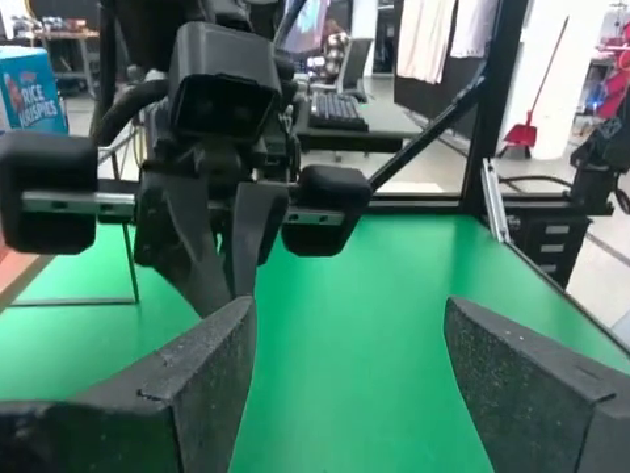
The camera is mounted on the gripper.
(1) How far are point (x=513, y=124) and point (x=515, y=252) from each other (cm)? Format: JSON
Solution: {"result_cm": 407.1}
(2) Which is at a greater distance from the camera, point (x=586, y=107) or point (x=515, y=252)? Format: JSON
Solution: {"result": "point (x=586, y=107)"}
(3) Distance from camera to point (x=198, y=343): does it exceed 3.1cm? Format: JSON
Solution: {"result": true}
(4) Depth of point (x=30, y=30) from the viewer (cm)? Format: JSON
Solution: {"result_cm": 445.4}
